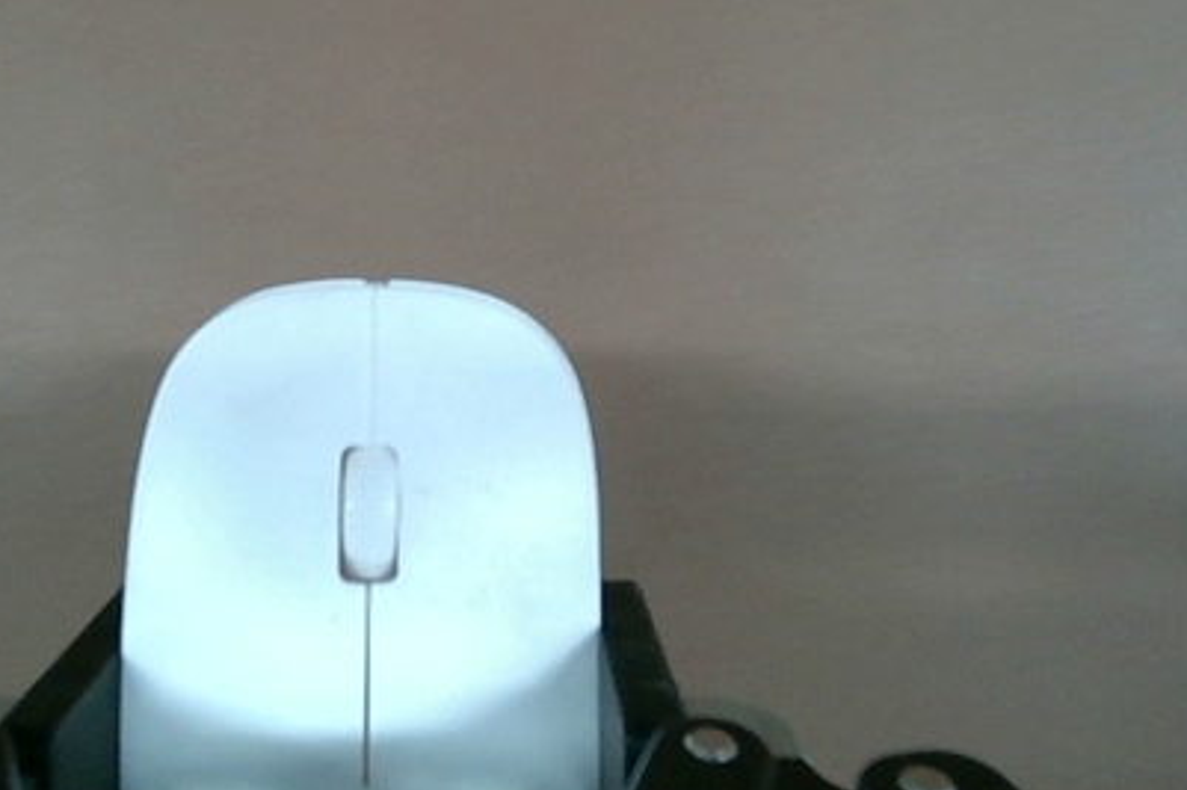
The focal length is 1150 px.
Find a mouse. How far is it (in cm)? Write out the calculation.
Pixel: (362, 735)
Edge pixels: (122, 610), (599, 610)
Size in pixels = 599 - 122 = 477 px
Physical size ~ 5.4 cm
Distance from the camera = focal length * physical size / size in pixels = 1150 * 5.4 / 477 = 13.0 cm
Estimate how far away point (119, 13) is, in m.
0.252
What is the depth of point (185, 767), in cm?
12.4
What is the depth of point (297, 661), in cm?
12.6
